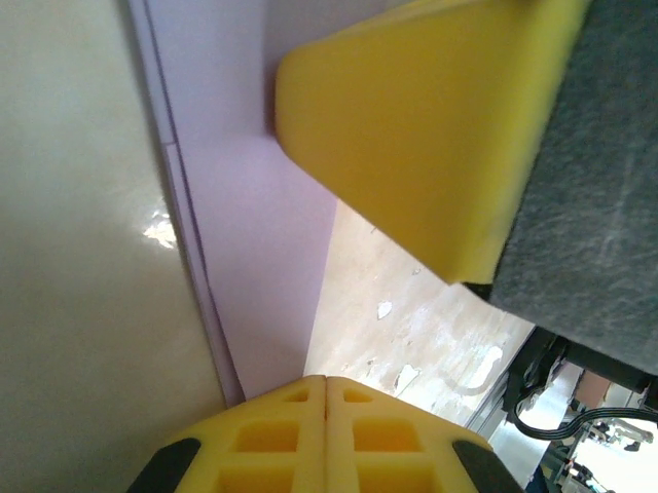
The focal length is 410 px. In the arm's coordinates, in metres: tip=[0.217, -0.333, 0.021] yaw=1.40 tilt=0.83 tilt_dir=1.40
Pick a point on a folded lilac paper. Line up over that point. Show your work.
Folded lilac paper: pixel (257, 226)
Where the gripper would land: (303, 381)
Offset right in the image: about -0.011 m
Offset up in the image: about 0.045 m
Image right, in the arm's axes = (cos(yaw), sin(yaw)) = (cos(1.40), sin(1.40)) = (0.170, 0.985)
Image up, in the arm's axes = (-sin(yaw), cos(yaw)) = (-0.985, 0.170)
Move = offset right * image right + offset up * image up = -0.011 * (0.170, 0.985) + 0.045 * (-0.985, 0.170) = (-0.046, -0.003) m
New position = tip + move = (0.217, -0.333) + (-0.046, -0.003) = (0.171, -0.336) m
Distance to move = sqrt((-0.046)^2 + (-0.003)^2) = 0.046 m
Already lined up (within 0.02 m)? 0.046 >= 0.02, so no
